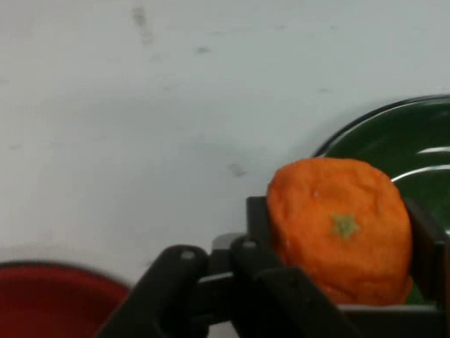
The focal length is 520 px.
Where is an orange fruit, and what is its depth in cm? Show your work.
Pixel: (342, 225)
Edges: (274, 231), (411, 231)
Apparent size = 411 − 274 = 137 px
Physical size ≈ 3.9 cm
Depth = focal length × physical size ÷ apparent size = 520 × 3.9 ÷ 137 = 14.8 cm
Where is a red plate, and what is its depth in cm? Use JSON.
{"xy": [24, 300], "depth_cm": 28.7}
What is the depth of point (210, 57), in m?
0.380
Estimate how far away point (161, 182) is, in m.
0.336
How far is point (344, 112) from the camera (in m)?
0.352
